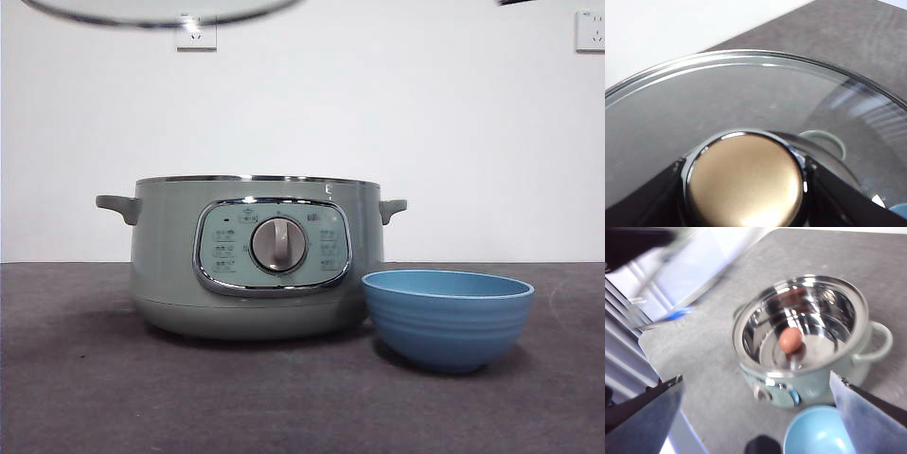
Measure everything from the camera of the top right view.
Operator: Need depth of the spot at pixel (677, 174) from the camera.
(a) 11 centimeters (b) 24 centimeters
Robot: a
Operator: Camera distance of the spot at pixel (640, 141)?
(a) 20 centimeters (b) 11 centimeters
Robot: a
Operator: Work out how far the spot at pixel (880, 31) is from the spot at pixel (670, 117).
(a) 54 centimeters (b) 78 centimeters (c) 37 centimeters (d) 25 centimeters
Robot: b
